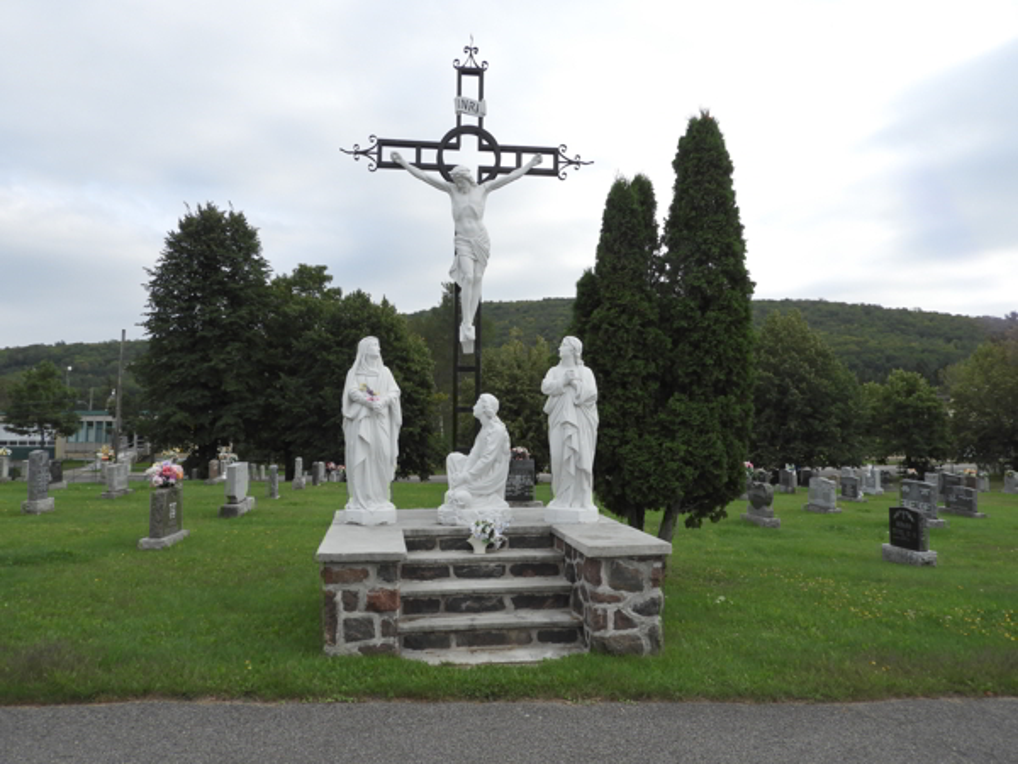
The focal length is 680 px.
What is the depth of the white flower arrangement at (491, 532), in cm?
595.7
